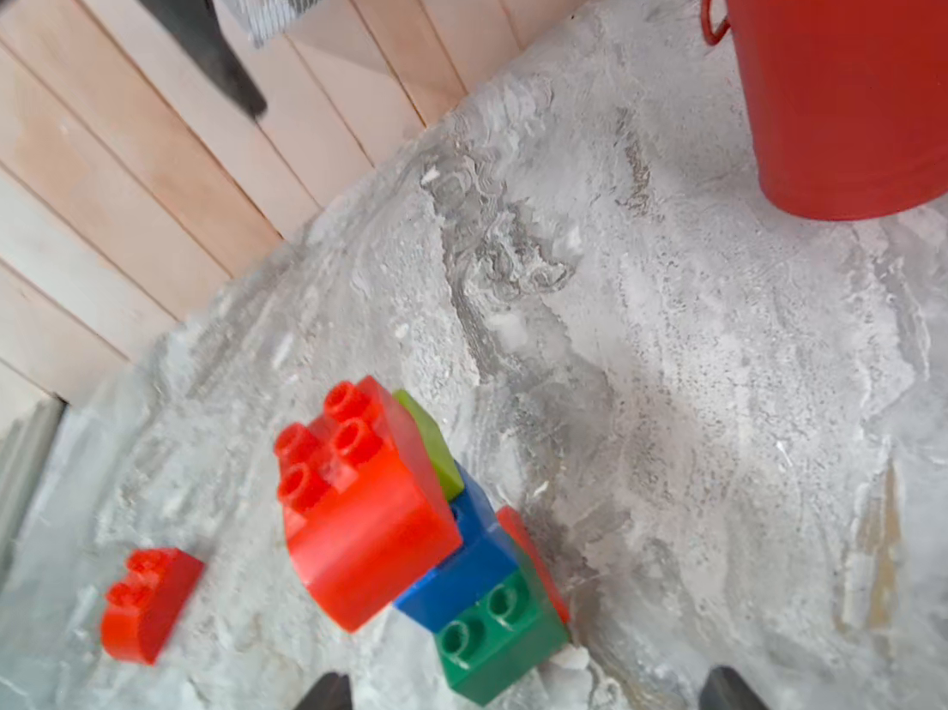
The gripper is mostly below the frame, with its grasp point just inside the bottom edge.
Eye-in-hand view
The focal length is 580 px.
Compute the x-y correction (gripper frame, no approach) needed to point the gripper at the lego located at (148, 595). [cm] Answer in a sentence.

It's 19.3 cm to the left and 13.2 cm down in the gripper's frame.

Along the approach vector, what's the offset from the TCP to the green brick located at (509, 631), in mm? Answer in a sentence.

Along where the gripper points, the separation between its tips and the green brick located at (509, 631) is 49 mm.

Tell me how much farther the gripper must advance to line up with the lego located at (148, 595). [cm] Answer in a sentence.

In the gripper's forward direction, the gap from the tips to the lego located at (148, 595) measures 14.8 cm.

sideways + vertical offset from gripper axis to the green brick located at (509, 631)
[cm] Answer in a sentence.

Move the gripper 0.7 cm to the left and 4.0 cm down.

